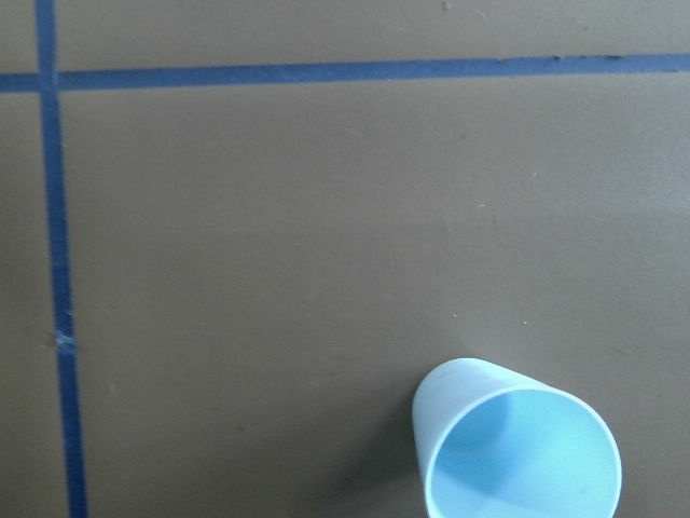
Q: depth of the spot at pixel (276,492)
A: It's roughly 268 mm from the lens.
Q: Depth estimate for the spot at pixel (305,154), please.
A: The camera is 261 mm from the spot at pixel (305,154).
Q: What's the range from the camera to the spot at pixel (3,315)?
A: About 256 mm from the camera.
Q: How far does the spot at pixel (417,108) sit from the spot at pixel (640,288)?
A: Somewhere around 156 mm.
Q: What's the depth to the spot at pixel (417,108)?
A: Maybe 264 mm.
